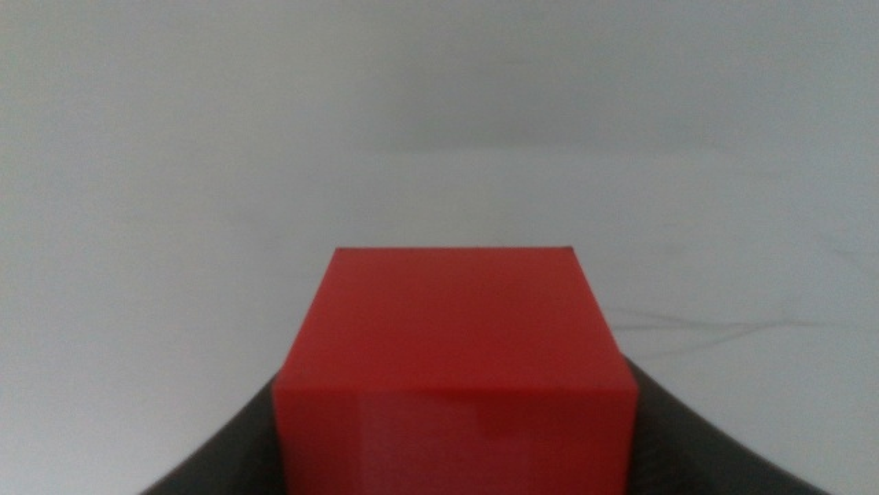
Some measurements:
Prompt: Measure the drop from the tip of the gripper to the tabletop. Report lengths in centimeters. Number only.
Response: 7.9

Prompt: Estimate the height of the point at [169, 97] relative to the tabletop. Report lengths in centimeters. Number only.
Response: 0.0

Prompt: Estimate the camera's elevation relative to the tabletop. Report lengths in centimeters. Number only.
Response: 18.5

